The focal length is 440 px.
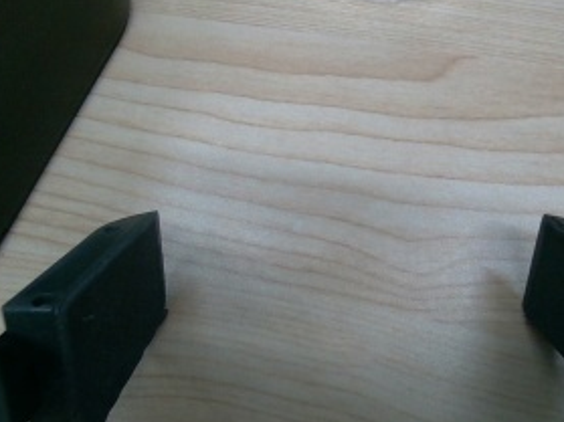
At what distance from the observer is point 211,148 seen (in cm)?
12.2

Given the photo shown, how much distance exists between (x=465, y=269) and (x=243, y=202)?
57mm

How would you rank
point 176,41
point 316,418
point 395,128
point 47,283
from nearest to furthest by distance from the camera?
point 47,283 < point 316,418 < point 395,128 < point 176,41

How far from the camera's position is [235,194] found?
11.4 centimetres

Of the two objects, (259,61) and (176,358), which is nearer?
(176,358)

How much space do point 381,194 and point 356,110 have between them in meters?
0.029

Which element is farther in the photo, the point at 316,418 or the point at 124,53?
the point at 124,53

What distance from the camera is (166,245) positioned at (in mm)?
109

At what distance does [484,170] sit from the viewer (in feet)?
0.375

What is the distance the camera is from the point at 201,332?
98mm

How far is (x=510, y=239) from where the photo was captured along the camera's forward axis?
105mm

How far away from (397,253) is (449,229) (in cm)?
1.5

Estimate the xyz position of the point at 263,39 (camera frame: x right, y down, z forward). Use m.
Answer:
(-0.006, -0.055, 0.141)

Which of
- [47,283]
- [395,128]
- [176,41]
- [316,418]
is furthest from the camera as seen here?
[176,41]

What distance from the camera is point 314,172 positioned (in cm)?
11.7

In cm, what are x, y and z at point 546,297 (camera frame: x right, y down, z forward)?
(5.0, 1.6, 8.0)

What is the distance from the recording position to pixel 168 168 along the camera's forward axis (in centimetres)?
11.9

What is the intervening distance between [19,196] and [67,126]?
0.025 metres

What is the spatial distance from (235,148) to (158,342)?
0.054 m

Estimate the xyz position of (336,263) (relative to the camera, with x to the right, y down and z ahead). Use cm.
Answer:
(1.3, 1.3, 10.4)

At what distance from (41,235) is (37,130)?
0.027 meters

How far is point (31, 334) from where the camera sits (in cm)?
6.0
